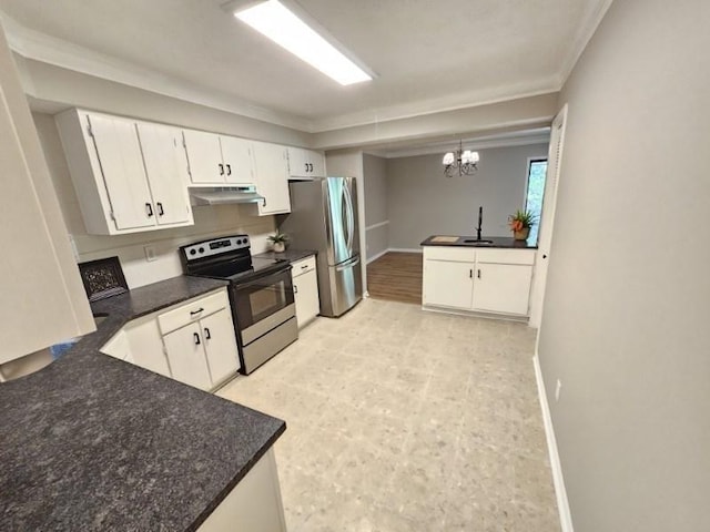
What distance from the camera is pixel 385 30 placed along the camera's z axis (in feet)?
5.64

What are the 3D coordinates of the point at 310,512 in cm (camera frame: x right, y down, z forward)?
(-23, 128, 152)

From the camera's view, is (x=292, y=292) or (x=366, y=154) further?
(x=366, y=154)

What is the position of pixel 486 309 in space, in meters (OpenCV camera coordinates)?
(1.59, 0.53, 3.56)

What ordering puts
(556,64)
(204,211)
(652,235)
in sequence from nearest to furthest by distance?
(652,235)
(556,64)
(204,211)

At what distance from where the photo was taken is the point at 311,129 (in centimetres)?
374

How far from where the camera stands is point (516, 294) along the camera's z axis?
338cm

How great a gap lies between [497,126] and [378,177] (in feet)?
12.8

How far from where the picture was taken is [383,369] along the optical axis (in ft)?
8.81

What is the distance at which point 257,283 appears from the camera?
2695 mm

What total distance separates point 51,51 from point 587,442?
132 inches

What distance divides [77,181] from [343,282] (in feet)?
8.56

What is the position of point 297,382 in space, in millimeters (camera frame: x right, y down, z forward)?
(-495, 1013, 2547)

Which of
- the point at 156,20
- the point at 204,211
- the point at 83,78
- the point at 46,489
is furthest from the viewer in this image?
the point at 204,211

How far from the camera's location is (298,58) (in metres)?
1.98

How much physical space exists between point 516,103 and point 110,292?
3.80 m

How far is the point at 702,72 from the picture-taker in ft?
2.32

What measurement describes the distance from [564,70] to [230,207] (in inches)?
127

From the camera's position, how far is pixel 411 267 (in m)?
6.04

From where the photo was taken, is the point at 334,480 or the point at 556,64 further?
the point at 556,64

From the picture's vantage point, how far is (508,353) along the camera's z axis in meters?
2.86

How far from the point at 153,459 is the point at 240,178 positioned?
2503mm

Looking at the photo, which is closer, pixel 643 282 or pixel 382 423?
pixel 643 282
